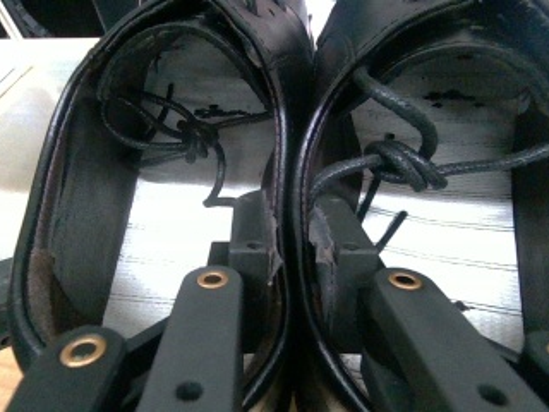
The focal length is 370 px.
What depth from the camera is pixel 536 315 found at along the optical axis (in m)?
0.176

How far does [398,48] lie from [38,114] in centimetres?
34.5

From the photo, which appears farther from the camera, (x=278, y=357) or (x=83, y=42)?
(x=83, y=42)

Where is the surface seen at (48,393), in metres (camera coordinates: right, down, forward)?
(-0.030, 0.025, 0.048)

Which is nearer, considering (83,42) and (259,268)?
(259,268)

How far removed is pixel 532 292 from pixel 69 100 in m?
0.217

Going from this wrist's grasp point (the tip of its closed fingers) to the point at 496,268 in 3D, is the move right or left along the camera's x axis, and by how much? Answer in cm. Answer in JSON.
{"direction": "right", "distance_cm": 11.3}

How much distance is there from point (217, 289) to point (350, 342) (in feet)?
0.109

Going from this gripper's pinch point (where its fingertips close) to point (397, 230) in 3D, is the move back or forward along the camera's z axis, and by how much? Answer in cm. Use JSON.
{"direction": "forward", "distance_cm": 10.8}

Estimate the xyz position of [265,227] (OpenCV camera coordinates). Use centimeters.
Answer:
(-0.2, 0.5, 8.7)

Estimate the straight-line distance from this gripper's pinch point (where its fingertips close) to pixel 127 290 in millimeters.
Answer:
128

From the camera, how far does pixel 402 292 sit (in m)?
0.069

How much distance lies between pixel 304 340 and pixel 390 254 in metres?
0.143

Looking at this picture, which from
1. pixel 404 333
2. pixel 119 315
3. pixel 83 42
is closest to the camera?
pixel 404 333

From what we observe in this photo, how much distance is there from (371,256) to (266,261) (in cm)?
2.1

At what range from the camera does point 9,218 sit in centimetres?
25.8

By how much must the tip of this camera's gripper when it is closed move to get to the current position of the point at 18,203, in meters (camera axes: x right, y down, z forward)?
(-0.194, -0.008, 0.154)

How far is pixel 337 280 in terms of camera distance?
0.256 feet

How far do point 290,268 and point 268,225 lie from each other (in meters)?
0.012

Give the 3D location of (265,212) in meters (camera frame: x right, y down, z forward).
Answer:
(-0.003, 0.002, 0.094)

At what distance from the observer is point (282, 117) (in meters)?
0.108

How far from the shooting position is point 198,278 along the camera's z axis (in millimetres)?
71

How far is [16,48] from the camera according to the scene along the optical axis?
42.0 cm

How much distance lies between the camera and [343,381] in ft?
0.233

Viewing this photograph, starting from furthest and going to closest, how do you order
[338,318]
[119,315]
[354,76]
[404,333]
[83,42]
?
1. [83,42]
2. [119,315]
3. [354,76]
4. [338,318]
5. [404,333]

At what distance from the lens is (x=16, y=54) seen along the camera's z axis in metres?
0.412
